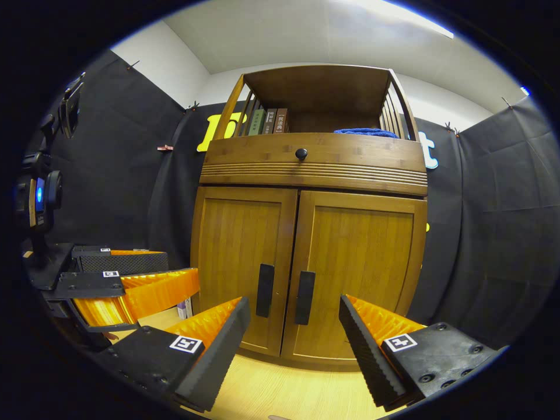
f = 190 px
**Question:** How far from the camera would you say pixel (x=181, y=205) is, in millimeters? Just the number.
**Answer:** 840

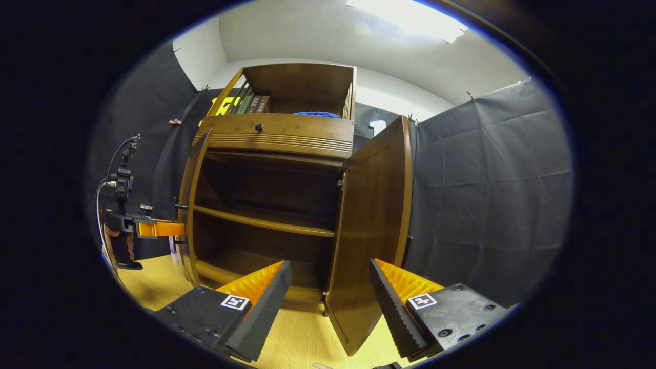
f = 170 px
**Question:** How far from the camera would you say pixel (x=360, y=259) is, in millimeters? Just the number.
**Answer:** 273

